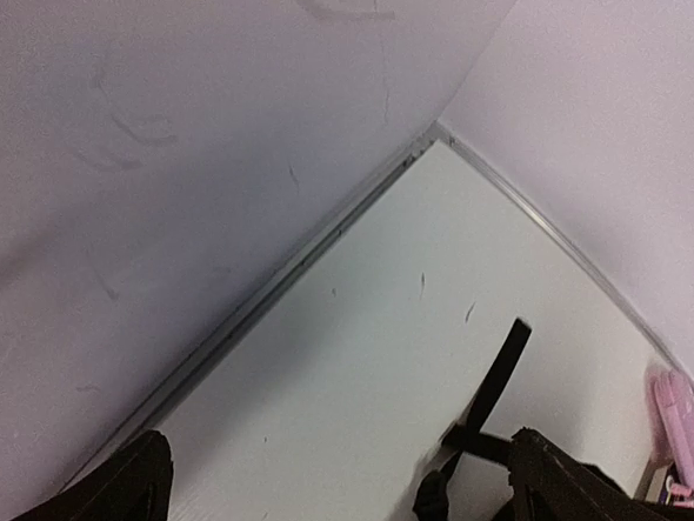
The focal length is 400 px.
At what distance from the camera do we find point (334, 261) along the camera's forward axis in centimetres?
39.1

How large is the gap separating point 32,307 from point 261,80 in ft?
0.41

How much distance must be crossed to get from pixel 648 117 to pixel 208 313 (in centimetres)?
51.0

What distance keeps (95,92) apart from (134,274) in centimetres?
10.1

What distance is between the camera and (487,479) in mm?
336

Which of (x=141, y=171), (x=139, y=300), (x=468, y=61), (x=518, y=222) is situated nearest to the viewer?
(x=141, y=171)

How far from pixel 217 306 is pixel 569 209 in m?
0.48

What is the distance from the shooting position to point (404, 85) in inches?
11.64

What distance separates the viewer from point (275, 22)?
0.12 meters

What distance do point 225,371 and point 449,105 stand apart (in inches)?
17.81

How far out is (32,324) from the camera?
0.393 feet

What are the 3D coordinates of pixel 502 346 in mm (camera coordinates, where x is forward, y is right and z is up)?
(406, 169, -93)

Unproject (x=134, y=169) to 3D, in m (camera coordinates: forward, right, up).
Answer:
(0.120, -0.072, 0.030)

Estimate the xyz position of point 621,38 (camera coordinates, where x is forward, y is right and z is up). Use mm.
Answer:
(324, 305, 244)

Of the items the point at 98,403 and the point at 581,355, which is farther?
the point at 581,355

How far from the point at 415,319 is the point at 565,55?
0.35 metres

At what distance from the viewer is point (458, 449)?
0.34m

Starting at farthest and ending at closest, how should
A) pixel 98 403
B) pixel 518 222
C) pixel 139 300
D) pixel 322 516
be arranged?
pixel 518 222
pixel 322 516
pixel 98 403
pixel 139 300

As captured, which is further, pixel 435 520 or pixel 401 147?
pixel 401 147

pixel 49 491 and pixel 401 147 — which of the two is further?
pixel 401 147

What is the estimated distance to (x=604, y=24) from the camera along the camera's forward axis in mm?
326

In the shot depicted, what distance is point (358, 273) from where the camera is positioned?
0.39m

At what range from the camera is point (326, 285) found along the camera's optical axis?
377 millimetres
